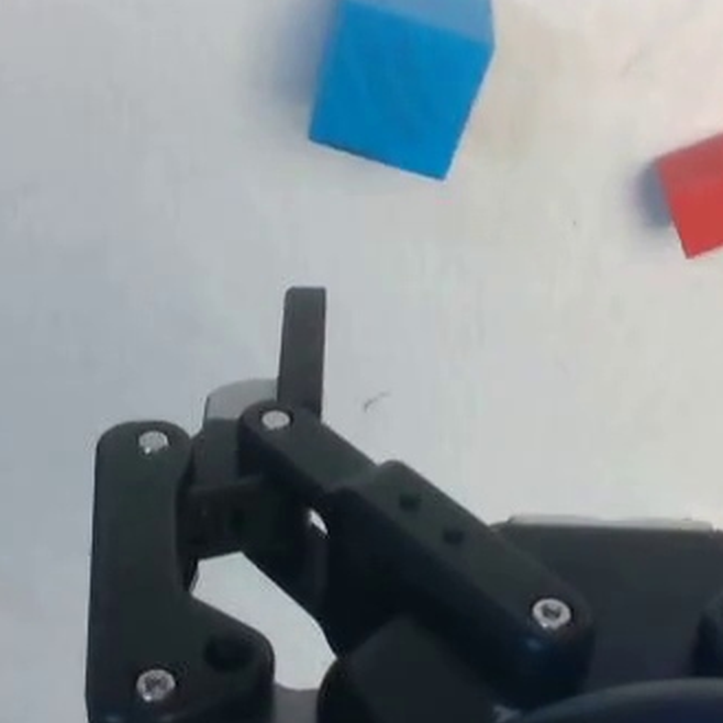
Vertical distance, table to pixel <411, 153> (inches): 2.0
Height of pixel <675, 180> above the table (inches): 0.7
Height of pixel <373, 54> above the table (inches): 2.0
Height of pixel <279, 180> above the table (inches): 0.0
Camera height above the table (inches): 18.4
